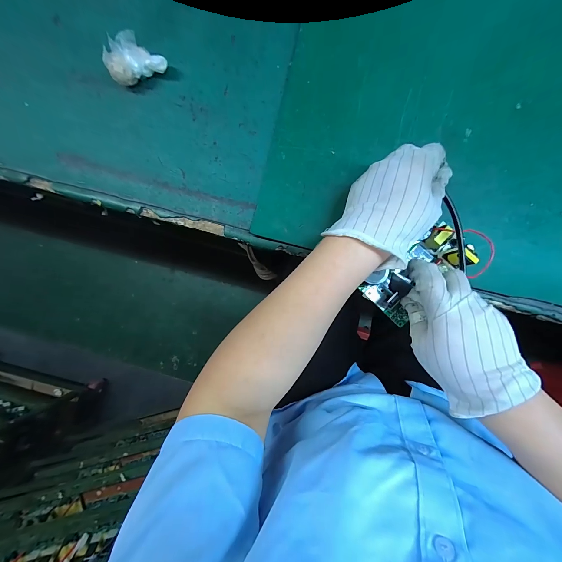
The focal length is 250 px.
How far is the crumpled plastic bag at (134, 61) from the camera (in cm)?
31.1
